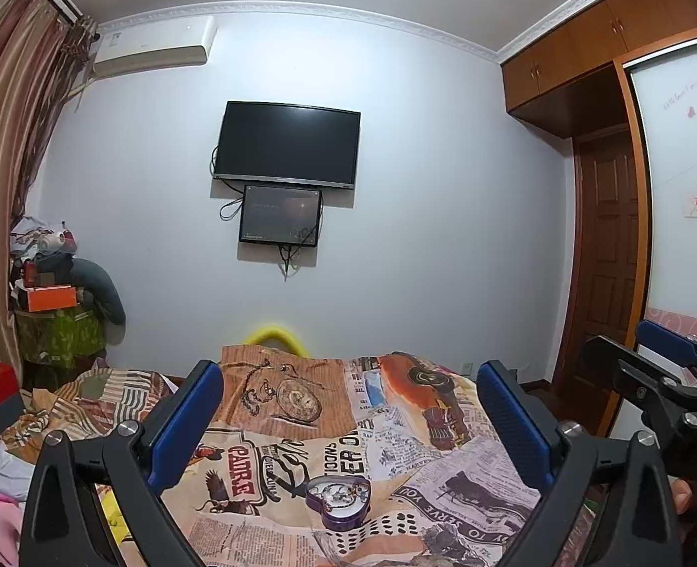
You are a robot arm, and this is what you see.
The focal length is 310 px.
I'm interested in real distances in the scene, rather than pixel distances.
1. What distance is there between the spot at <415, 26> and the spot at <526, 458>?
232.2 cm
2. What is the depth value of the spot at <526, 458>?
7.5 cm
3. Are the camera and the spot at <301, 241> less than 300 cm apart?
yep
